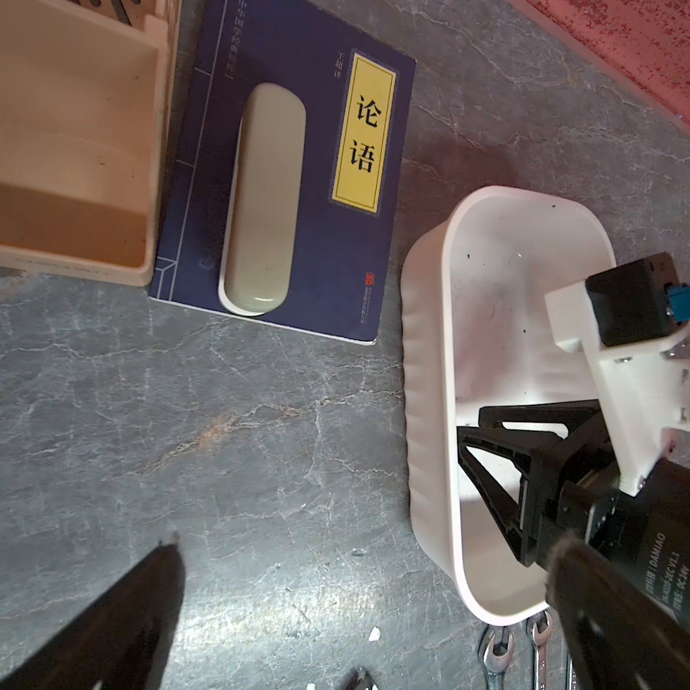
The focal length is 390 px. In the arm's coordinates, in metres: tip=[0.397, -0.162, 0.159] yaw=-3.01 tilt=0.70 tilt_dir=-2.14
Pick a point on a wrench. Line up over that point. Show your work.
Wrench: pixel (494, 652)
Spot straight below the gripper: (246, 447)
Error right in the image ≈ 0.195 m
Error up in the image ≈ -0.172 m
Image right, in the arm's axes = (cos(yaw), sin(yaw)) = (cos(-3.01), sin(-3.01)) = (-0.991, -0.131)
Image up, in the arm's axes = (-sin(yaw), cos(yaw)) = (0.131, -0.991)
Move = error right × image right + error up × image up = 0.195 × (-0.991, -0.131) + (-0.172) × (0.131, -0.991) = (-0.216, 0.145) m
Goal = tip + move = (0.397, -0.162) + (-0.216, 0.145) = (0.181, -0.017) m
Length of the move = √((-0.216)² + 0.145²) = 0.260 m
Lined up before moving (within 0.02 m)? 0.260 ≥ 0.02, so no
